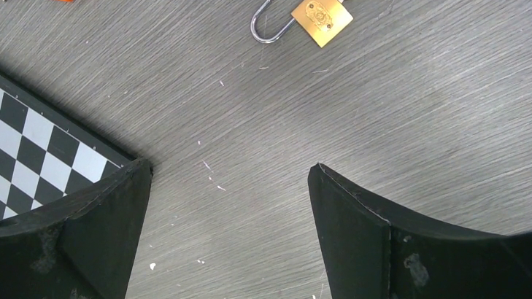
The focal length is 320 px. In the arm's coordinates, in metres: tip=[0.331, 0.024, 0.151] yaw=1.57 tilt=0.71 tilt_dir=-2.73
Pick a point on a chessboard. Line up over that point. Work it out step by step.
Chessboard: at (13, 156)
Where the gripper would land: (284, 115)
Offset right in the picture ≈ -0.306 m
Offset up in the picture ≈ -0.063 m
Picture right, in the arm's axes = (cos(yaw), sin(yaw)) = (cos(1.57), sin(1.57)) = (0.001, 1.000)
Picture up, in the arm's axes = (-sin(yaw), cos(yaw)) = (-1.000, 0.001)
Move = offset right × picture right + offset up × picture up = -0.306 × (0.001, 1.000) + (-0.063) × (-1.000, 0.001) = (0.063, -0.306) m
New position = tip + move = (0.331, 0.024) + (0.063, -0.306) = (0.394, -0.282) m
Distance to move = √(0.063² + (-0.306)²) = 0.312 m
Lined up to begin with (within 0.02 m)? 0.312 ≥ 0.02, so no
